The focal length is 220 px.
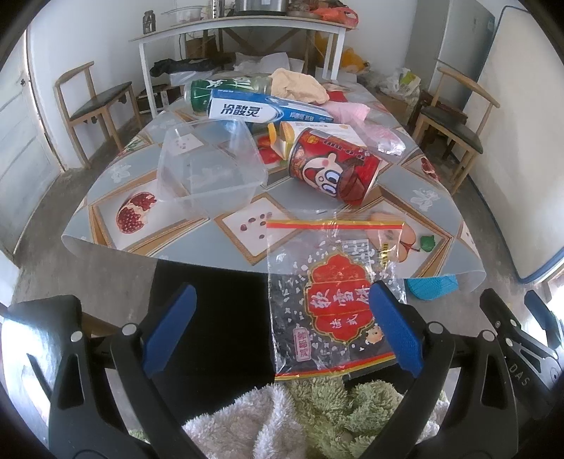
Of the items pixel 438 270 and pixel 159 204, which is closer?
pixel 438 270

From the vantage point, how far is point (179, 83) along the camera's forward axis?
105.3 cm

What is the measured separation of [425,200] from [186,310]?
0.358 m

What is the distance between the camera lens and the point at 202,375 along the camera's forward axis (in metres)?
0.154

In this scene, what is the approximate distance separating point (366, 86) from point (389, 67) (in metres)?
0.717

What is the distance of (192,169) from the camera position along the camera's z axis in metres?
0.300

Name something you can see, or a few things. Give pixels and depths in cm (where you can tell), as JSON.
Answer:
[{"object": "clear plastic food container", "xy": [209, 169]}, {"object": "grey fruit-patterned oilcloth", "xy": [148, 243], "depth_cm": 21.8}, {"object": "green bottle", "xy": [225, 84]}, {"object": "red printed label", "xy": [333, 296]}, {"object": "blue-and-white toothpaste box", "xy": [267, 111], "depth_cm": 30.1}]

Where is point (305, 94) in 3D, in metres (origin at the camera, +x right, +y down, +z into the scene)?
(0.044, -0.264, 0.381)

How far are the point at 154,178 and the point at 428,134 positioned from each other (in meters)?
1.694

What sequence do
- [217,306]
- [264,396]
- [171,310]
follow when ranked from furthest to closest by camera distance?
[217,306] → [264,396] → [171,310]

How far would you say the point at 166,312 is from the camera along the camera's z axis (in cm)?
7.7

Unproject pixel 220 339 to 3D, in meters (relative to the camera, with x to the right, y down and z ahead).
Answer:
(-0.058, 0.104, 0.172)

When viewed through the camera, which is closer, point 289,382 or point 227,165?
point 289,382

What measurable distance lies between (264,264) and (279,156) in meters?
0.189

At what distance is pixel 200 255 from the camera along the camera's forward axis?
8.56 inches

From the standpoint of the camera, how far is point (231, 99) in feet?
0.881

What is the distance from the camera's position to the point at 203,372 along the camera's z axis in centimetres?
15.6

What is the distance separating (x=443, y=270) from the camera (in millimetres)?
221
